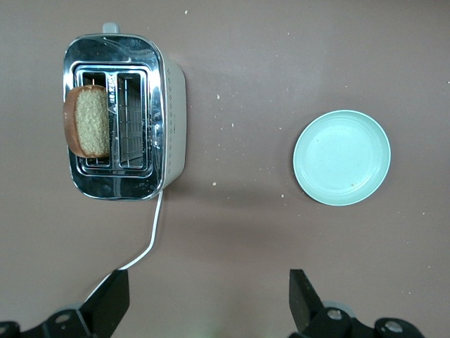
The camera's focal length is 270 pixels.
Q1. What's the left-right separation from the fingertips to the bread slice at (86, 123)?
A1. My estimate is 7.4 inches left.

Q2. Compute the depth of the toaster at (143, 81) in camera coordinates.
A2. Roughly 15.3 inches from the viewpoint.

Q3. Gripper needs to face the toaster at (143, 81). What's the shift across and up/down?
A3. The offset is 4.4 inches left and 6.8 inches up.

Q4. By how much should the gripper move forward to bring its tips level with the bread slice at (86, 123)?
A4. The bread slice at (86, 123) is 8.9 inches ahead.

